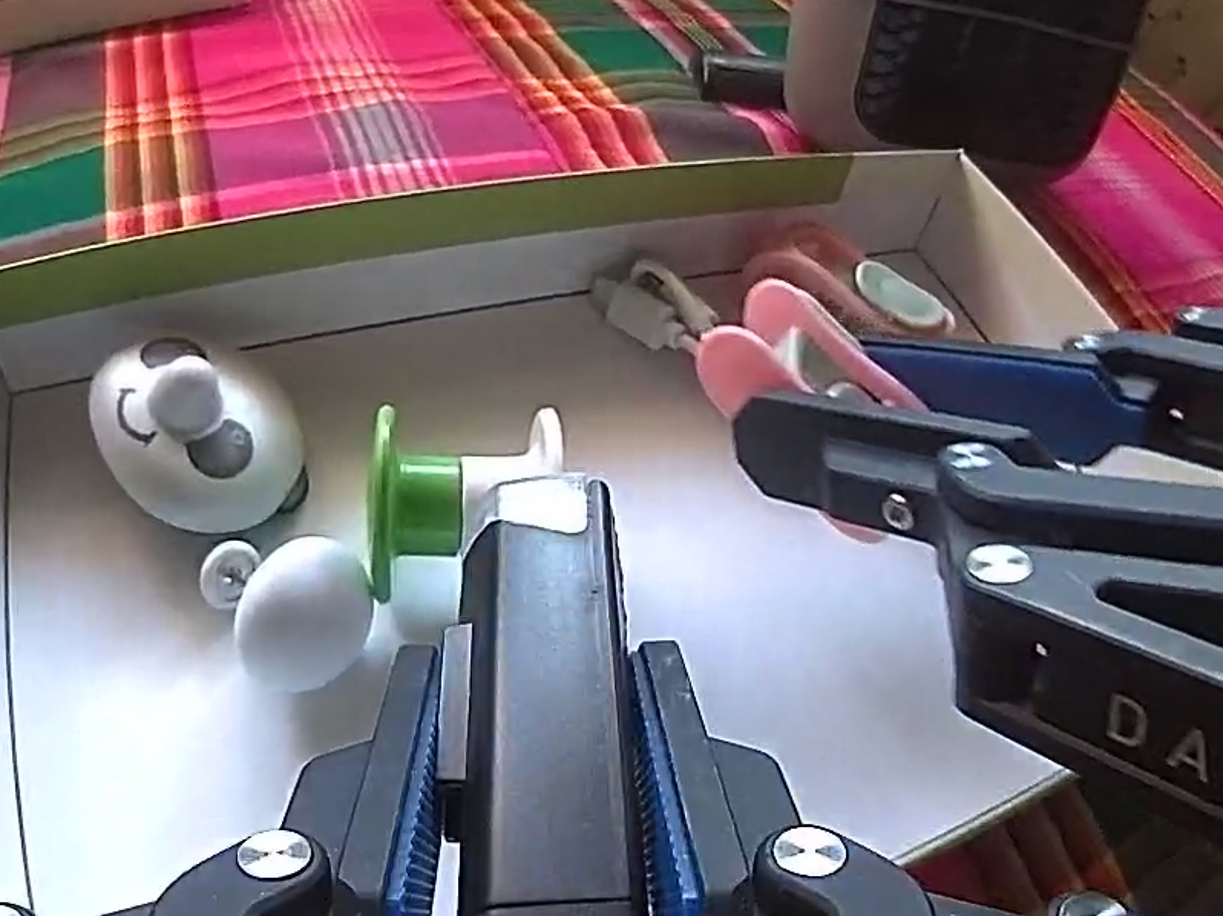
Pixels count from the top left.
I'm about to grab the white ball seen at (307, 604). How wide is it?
~2.1 cm
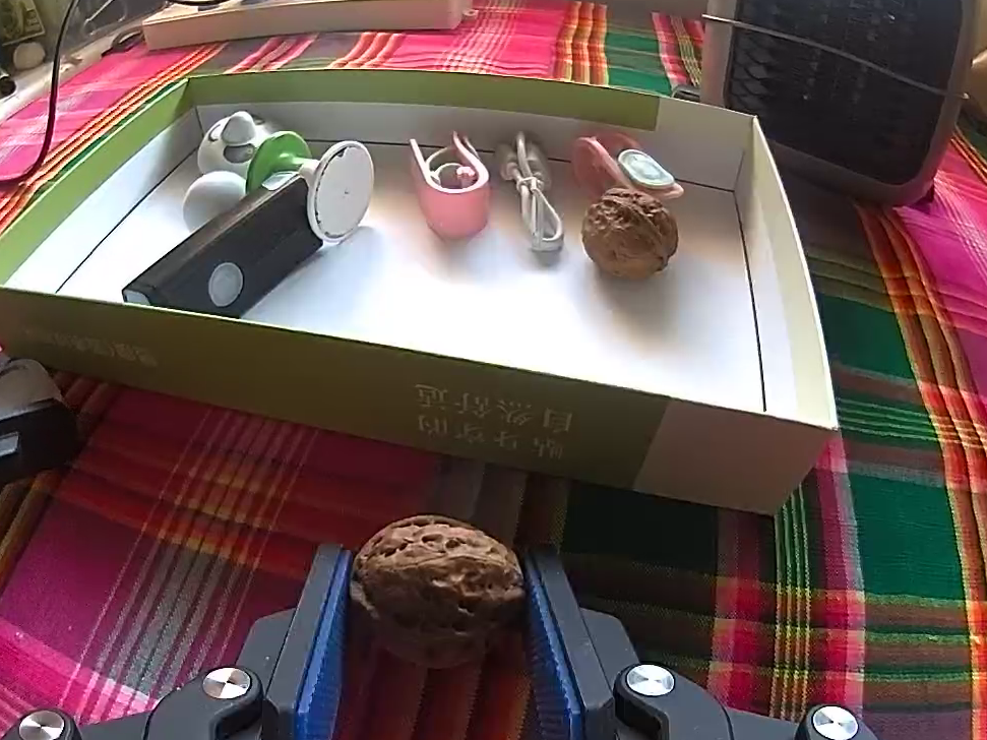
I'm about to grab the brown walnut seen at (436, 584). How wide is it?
~2.8 cm
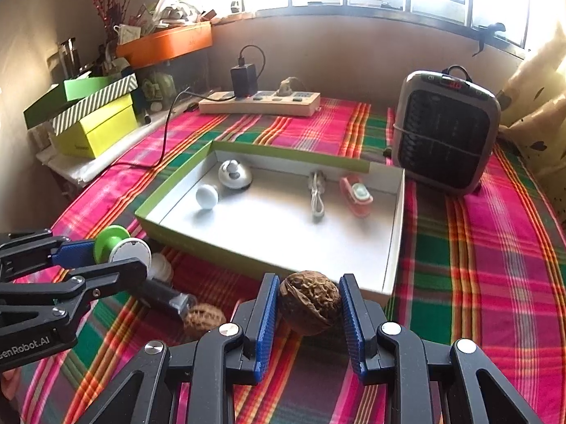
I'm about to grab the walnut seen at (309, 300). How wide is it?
~2.7 cm
